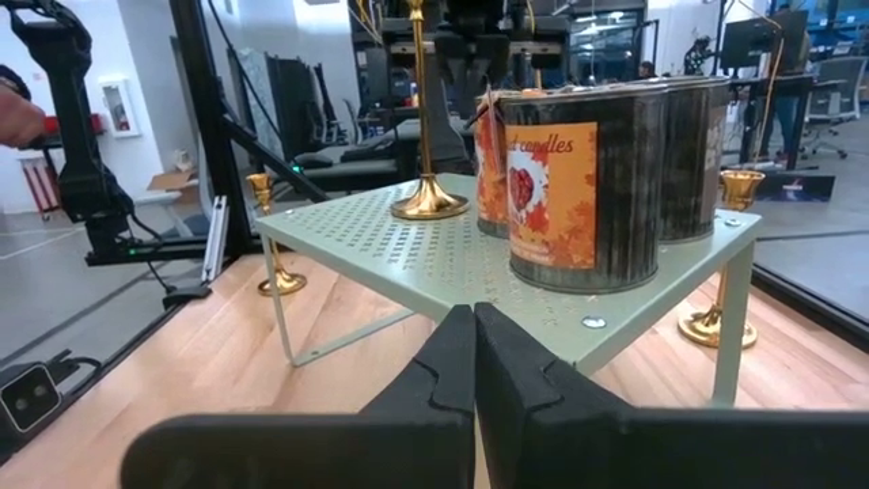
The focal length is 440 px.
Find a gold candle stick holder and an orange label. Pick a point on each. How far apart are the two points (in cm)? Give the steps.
Gold candle stick holder: at (701, 325), depth ≈ 43.7 cm
Orange label: at (550, 150), depth ≈ 17.0 cm
Difference across the image ≈ 25.0 cm
Depth difference = 43.7 - 17.0 = 26.7 cm
Total distance = sqrt(difference across the image^2 + depth difference^2) = sqrt(25.0^2 + 26.7^2) = 36.6 cm
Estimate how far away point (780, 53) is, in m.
3.058
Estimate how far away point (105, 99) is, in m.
3.436
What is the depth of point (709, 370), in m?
0.386
